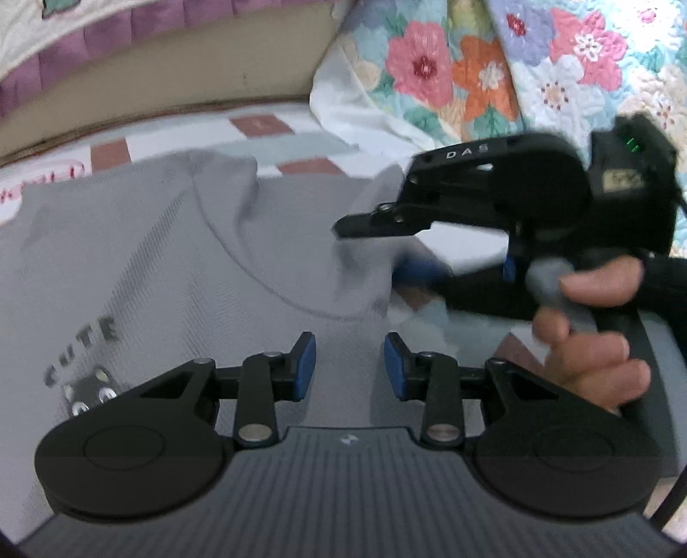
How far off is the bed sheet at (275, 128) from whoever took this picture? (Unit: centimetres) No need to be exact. From where the picture was taken, the bed sheet at (275, 128) is about 38 cm away.
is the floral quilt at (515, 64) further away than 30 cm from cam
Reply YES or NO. YES
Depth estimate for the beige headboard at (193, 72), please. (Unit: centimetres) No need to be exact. In this image, the depth of the beige headboard at (193, 72) is roughly 33 cm.
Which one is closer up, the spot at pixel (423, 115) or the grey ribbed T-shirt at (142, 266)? Of the grey ribbed T-shirt at (142, 266) and the spot at pixel (423, 115), the one nearer the lens is the grey ribbed T-shirt at (142, 266).
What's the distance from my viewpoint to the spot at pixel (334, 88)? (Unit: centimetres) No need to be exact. The spot at pixel (334, 88) has a depth from the camera of 46 cm.
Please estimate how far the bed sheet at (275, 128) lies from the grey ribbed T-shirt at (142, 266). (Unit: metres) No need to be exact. distance from the bed sheet at (275, 128) to the grey ribbed T-shirt at (142, 266) is roughly 0.27 m
